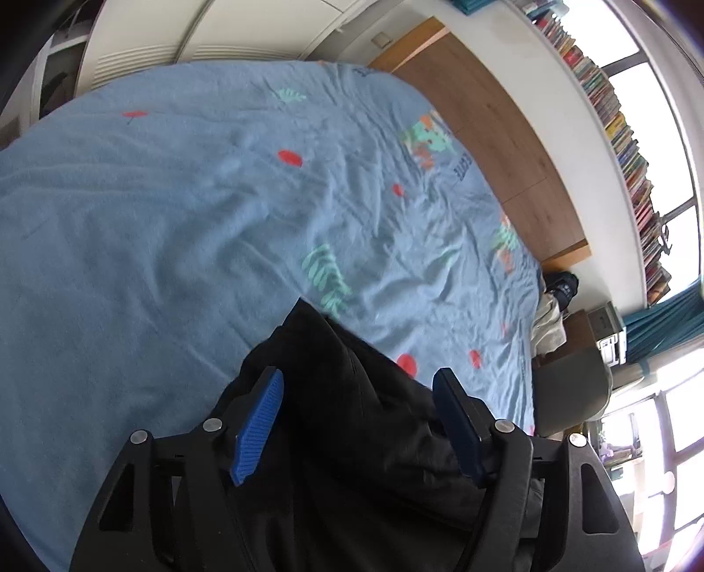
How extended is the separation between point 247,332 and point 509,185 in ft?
4.721

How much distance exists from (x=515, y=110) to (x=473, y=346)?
47.77 inches

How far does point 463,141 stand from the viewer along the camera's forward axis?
3.651ft

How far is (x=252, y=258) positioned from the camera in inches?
10.29

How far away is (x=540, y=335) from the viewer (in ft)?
4.111

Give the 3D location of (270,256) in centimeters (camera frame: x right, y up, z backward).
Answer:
(-9.4, 4.6, -27.8)

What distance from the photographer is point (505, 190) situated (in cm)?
118.9

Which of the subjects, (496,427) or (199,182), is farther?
(199,182)

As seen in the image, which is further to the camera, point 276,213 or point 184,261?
point 276,213

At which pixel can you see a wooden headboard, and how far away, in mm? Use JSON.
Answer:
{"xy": [497, 131], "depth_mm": 1021}

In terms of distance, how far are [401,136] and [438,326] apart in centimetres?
66.7

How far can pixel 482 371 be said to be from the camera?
548 millimetres

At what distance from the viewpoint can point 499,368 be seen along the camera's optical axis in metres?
0.625

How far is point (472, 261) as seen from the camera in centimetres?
76.7

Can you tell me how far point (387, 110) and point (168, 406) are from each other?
1.005m

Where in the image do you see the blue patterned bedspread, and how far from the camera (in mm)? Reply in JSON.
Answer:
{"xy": [154, 219], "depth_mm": 197}

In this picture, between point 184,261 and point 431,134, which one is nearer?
point 184,261

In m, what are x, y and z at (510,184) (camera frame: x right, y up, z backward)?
(0.800, 0.600, -1.159)

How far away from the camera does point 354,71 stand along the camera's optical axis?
740 mm

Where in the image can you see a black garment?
[347,396]
